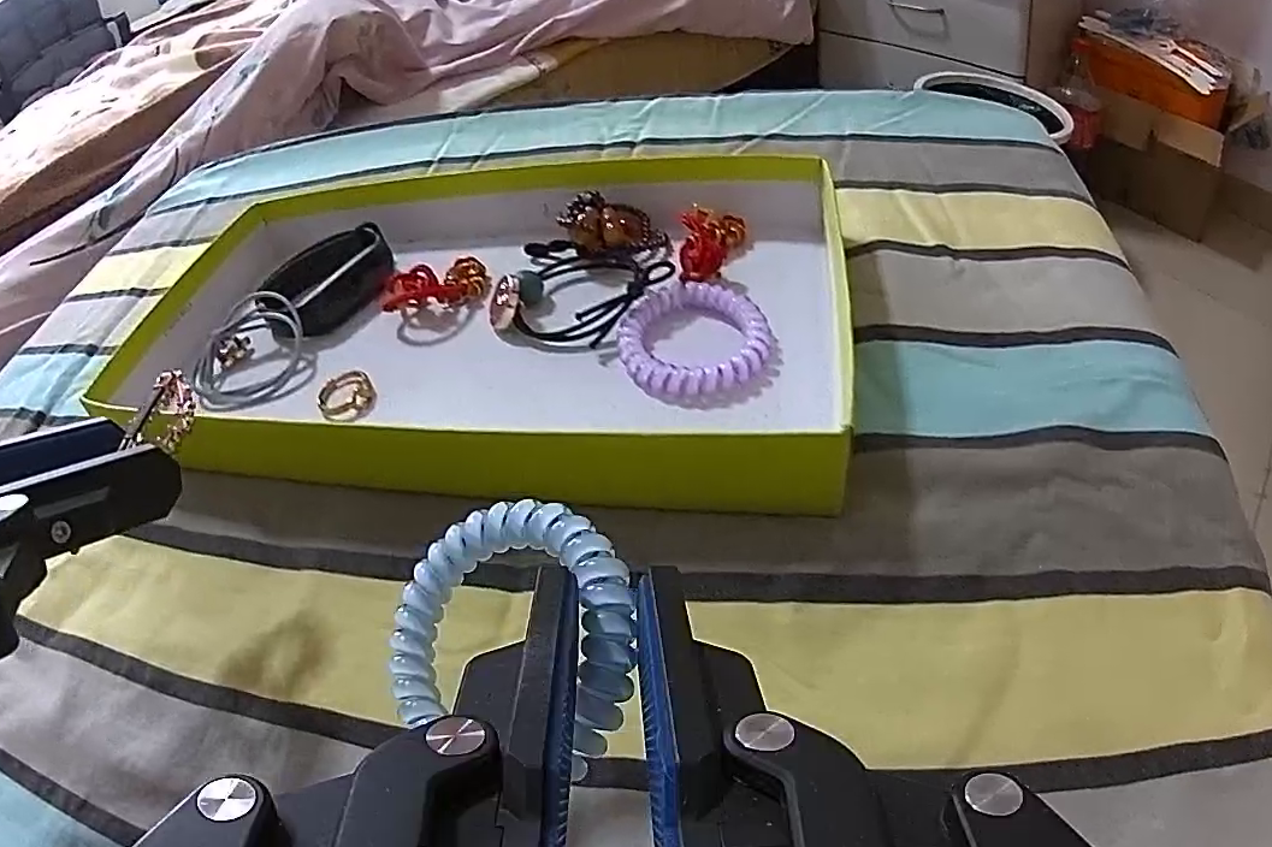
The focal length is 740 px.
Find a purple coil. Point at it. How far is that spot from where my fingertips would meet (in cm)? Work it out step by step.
Where the fingertips would meet: at (605, 610), depth ≈ 12.9 cm
Purple coil: at (655, 377), depth ≈ 23.6 cm
Forward = object depth − fingertip depth = 23.6 − 12.9 = 10.7 cm
Right of the fingertips ≈ 1.7 cm
Down from the fingertips ≈ -4.6 cm
Straight-line distance = √(forward² + right² + down²) = √(10.7² + 1.7² + (-4.6)²) = 11.8 cm
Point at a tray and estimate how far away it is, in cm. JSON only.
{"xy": [615, 448], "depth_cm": 18.9}
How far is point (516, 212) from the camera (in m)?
0.32
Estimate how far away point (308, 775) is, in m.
0.16
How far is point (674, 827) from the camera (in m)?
0.07
